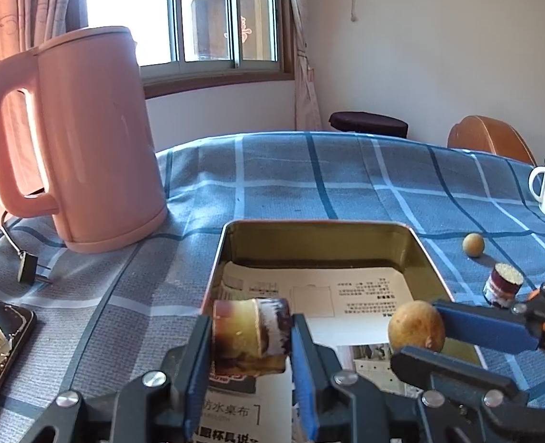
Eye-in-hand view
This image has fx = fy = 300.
If I'm looking through this camera, how far away is pixel <461, 296>? Use cm. Use a full sentence.
The range from the camera to pixel <461, 296> is 20.7 centimeters.
56 centimeters — is pixel <182, 134> closer than that to the camera? True or false?
False.
Estimate depth: pixel <103, 437>. Use cm. Use a full sentence.
The distance between the lens and pixel <103, 437> is 5.4 centimeters.
Depth to pixel <218, 73>, please. Use cm. Use a full sentence.
Pixel <218, 73> has a depth from the camera of 148.1 centimeters.
